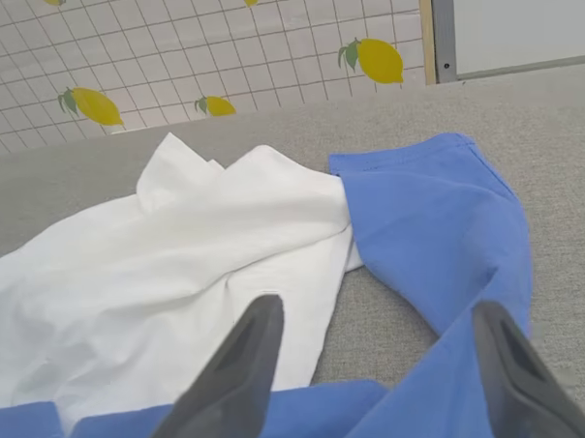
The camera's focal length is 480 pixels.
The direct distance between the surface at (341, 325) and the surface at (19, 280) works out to 17.9 cm.
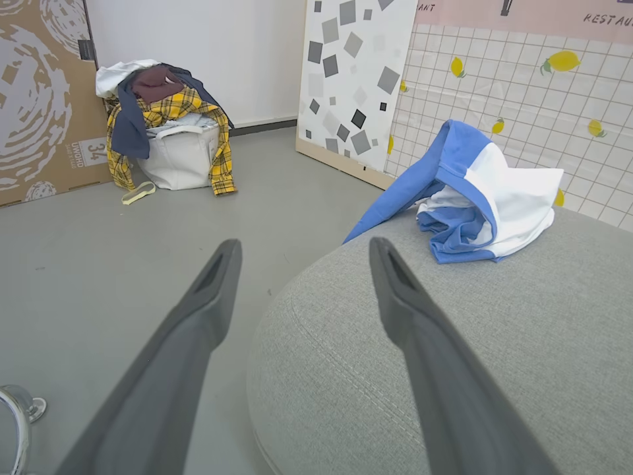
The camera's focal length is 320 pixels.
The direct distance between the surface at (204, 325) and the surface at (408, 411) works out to 23.3 cm.
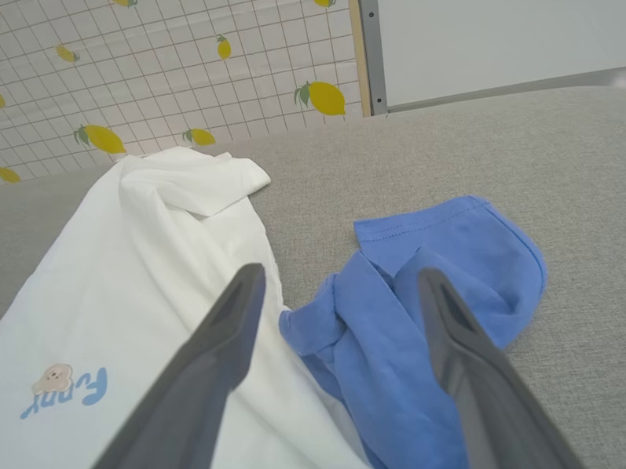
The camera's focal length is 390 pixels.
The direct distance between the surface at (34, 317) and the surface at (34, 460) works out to 11.4 cm.
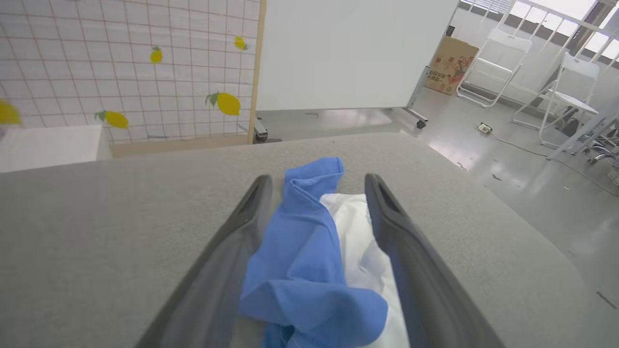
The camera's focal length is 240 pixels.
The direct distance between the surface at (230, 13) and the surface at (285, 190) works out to 61.4 cm.
